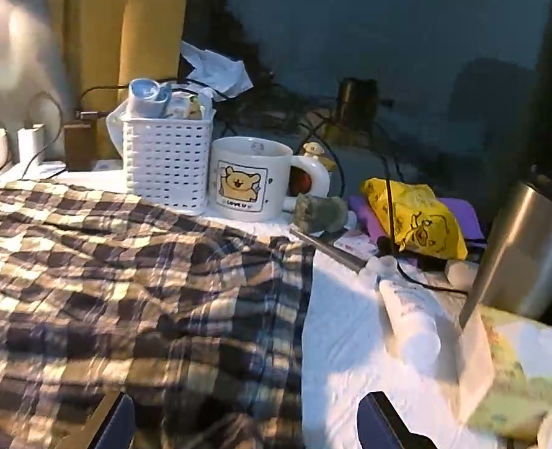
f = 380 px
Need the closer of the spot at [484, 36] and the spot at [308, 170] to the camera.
the spot at [308, 170]
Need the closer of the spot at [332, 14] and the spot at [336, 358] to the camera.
the spot at [336, 358]
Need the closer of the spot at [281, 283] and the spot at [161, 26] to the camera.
the spot at [281, 283]
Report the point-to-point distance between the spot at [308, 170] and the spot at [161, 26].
0.243 m
